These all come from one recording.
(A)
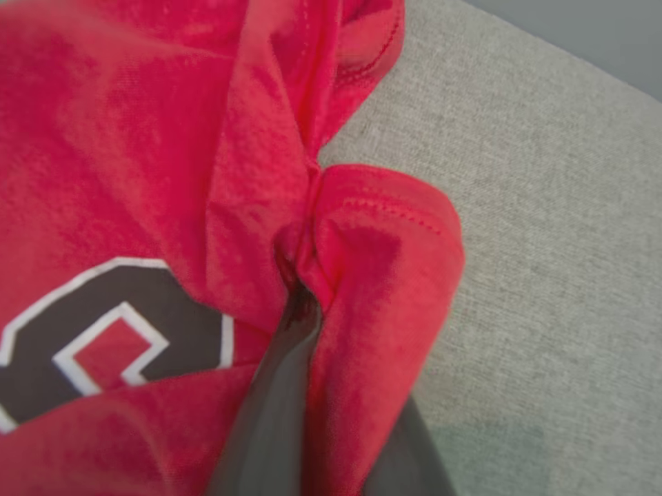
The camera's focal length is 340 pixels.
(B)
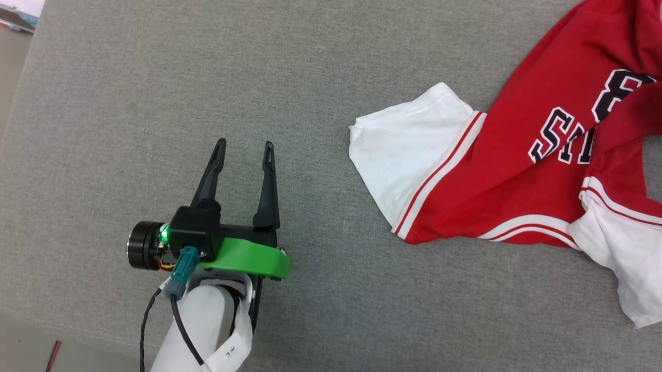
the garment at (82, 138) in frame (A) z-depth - 101 mm
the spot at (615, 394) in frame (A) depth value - 125 mm
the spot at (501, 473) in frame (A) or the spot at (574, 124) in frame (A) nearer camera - the spot at (501, 473) in frame (A)
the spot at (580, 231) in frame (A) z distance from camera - 127 mm
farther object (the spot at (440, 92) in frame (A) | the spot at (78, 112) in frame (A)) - the spot at (440, 92) in frame (A)
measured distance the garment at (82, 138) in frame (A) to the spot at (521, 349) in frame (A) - 159 mm
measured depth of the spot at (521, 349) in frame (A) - 117 mm
